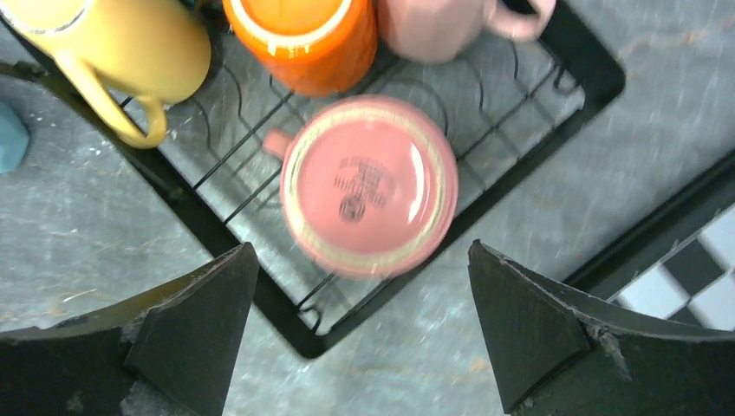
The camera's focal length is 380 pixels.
Which is more close to camera, the pink ghost mug @ 371,184 or the handle @ 77,69?
A. the handle
B. the pink ghost mug
-> B. the pink ghost mug
How wide is the pink ghost mug @ 371,184, for grasping purposes?
A. 15.9 in
B. 3.3 in
C. 9.5 in
D. 5.6 in
-> B. 3.3 in
Distance of the handle @ 77,69 relative to the pink ghost mug @ 371,184?
A. 7.2 in
B. 3.5 in
-> A. 7.2 in
